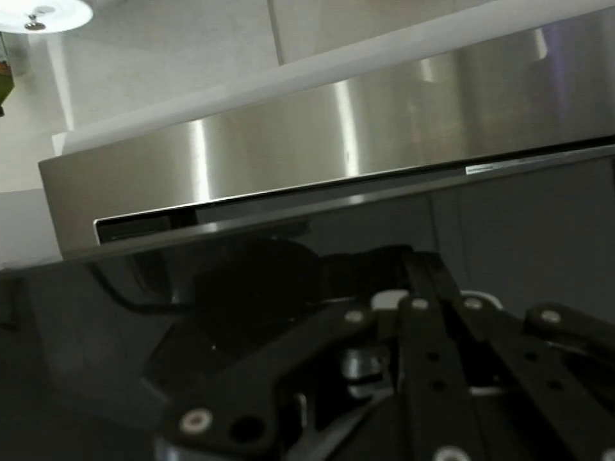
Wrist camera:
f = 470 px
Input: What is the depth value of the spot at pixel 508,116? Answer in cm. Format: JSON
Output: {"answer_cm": 30.3}
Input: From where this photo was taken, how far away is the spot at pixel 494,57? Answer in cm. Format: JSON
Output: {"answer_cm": 29.9}
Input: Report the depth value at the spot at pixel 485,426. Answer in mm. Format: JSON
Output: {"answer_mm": 84}
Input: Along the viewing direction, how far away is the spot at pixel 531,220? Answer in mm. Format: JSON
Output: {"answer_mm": 183}
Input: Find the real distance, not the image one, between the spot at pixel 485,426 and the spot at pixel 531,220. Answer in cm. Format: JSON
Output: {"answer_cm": 12.1}
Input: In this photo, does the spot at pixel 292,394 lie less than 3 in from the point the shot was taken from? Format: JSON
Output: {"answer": false}
